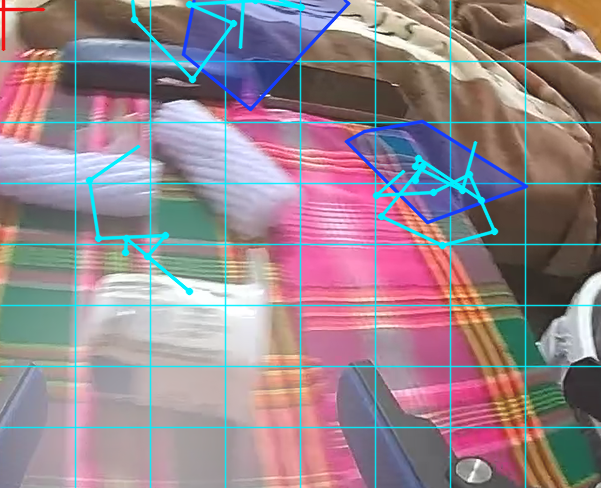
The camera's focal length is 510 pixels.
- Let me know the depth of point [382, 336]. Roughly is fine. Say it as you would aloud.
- Twenty-six centimetres.
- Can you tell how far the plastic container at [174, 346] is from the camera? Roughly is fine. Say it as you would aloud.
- Sixteen centimetres.
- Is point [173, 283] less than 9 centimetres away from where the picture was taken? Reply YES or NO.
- NO.
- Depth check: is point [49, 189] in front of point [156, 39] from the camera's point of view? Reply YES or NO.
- YES.
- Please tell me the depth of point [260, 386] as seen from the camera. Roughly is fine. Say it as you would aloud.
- Twenty-two centimetres.
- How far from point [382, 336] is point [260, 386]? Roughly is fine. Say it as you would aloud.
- Seven centimetres.
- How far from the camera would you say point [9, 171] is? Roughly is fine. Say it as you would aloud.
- Twenty-three centimetres.
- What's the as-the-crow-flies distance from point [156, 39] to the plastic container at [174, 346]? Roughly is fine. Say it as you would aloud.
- Forty-five centimetres.
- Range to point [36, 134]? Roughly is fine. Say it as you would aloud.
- Thirty centimetres.
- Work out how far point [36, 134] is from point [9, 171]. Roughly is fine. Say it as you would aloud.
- Eight centimetres.
